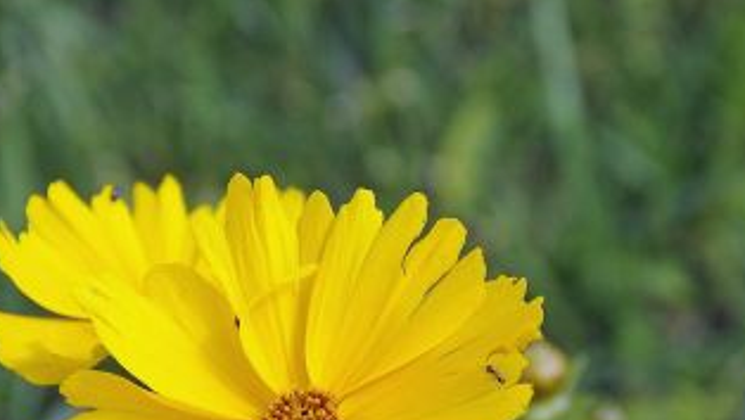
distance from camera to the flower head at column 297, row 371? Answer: Around 24.3 cm.
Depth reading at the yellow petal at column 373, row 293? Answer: 23.5 cm, roughly.
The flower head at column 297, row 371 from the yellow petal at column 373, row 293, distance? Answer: I get 1.3 cm.
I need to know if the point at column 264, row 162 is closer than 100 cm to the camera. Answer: Yes.
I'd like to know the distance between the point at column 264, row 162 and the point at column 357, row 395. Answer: 25.5 cm
